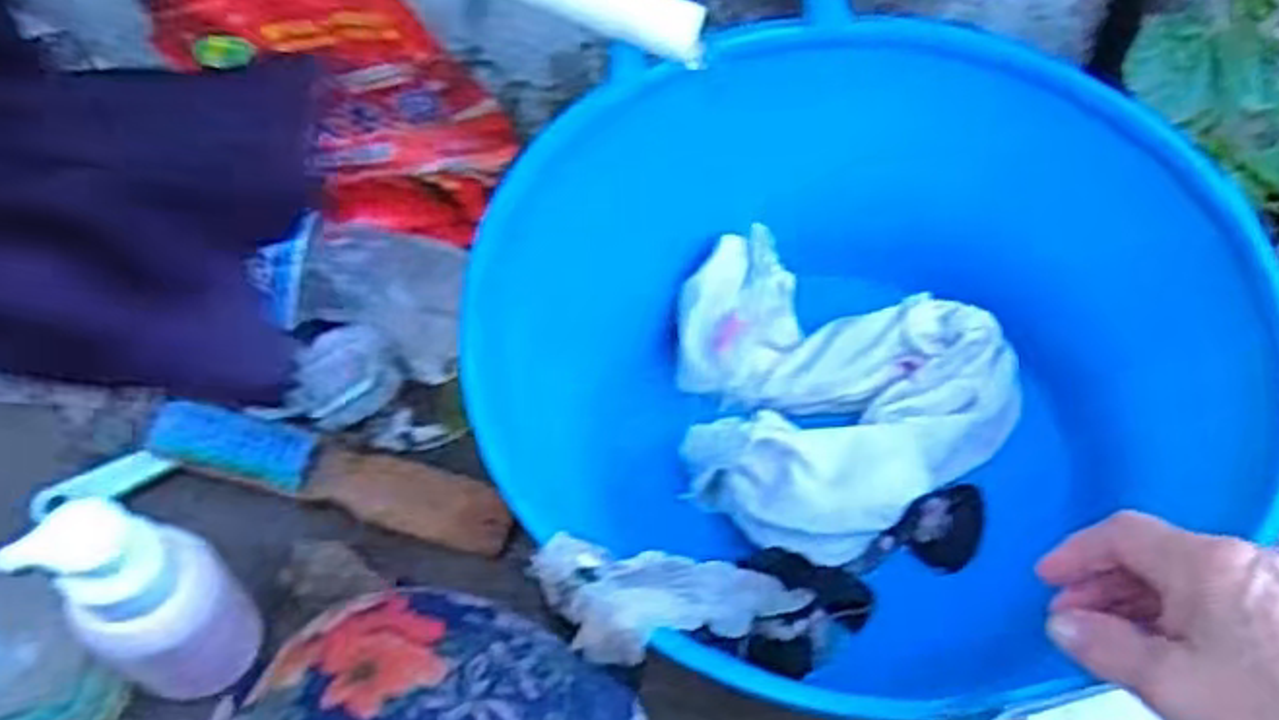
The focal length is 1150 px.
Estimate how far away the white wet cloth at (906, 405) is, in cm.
67.4
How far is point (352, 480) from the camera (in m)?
0.654
